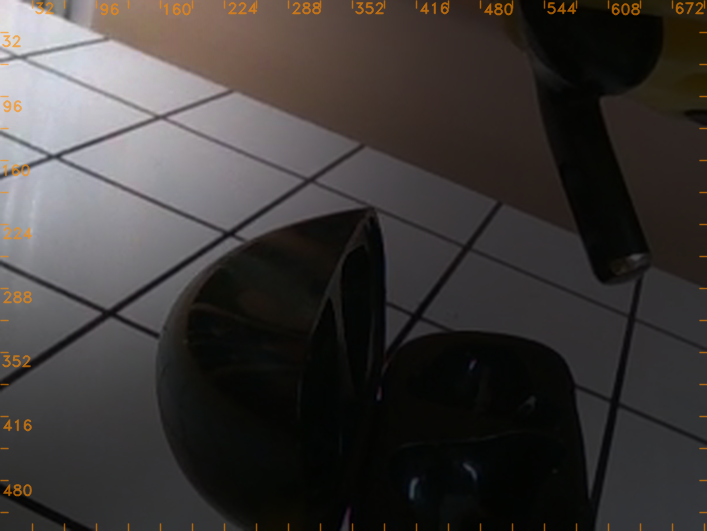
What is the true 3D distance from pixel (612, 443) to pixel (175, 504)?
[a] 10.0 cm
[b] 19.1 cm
[b]
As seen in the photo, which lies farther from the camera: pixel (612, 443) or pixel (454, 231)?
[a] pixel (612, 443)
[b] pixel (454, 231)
[b]
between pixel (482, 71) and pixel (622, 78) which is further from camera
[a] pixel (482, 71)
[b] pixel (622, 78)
[a]
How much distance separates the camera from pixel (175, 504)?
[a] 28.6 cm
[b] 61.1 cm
[a]
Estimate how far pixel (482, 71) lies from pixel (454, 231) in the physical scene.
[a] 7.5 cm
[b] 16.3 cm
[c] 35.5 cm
[b]
